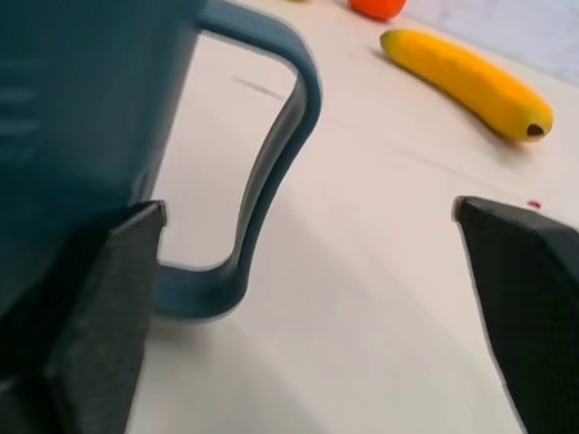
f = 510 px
The surface at (52, 268) and the surface at (484, 169): which is further from the camera?
The surface at (484, 169)
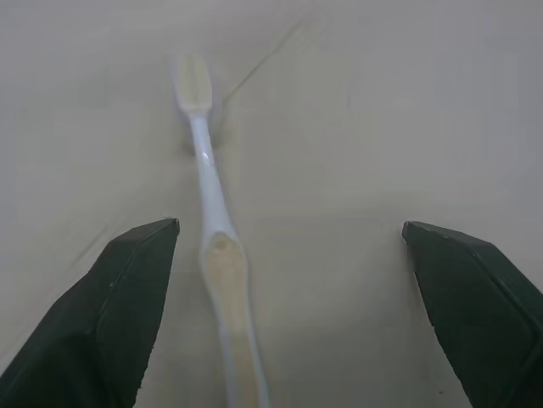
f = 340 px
The surface at (260, 218) and the surface at (162, 239): which is further from the camera?
The surface at (260, 218)
